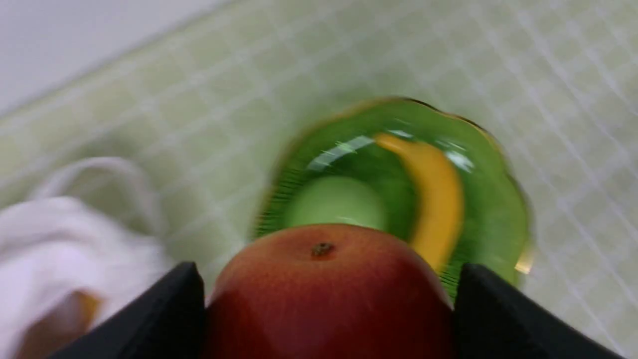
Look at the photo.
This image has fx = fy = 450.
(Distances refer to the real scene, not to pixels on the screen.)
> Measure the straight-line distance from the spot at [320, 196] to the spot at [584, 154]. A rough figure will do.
32 centimeters
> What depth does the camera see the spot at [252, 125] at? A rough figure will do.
42 centimeters
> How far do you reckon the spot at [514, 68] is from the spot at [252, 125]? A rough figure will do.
30 centimeters
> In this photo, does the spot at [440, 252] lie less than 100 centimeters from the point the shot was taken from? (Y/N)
Y
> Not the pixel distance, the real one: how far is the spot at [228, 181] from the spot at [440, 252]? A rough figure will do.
20 centimeters
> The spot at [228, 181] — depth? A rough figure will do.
40 centimeters
